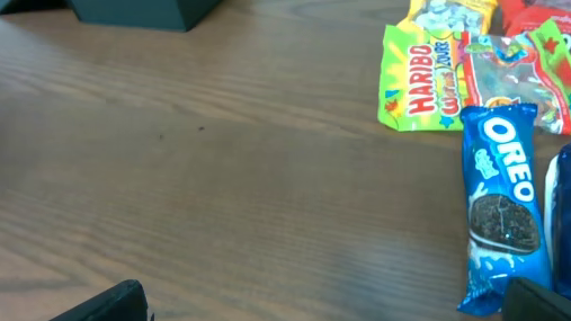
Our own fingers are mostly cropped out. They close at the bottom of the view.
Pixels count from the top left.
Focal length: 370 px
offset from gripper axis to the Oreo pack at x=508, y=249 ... 10.2cm right and 4.7cm down
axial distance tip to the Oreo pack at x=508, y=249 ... 9.0cm
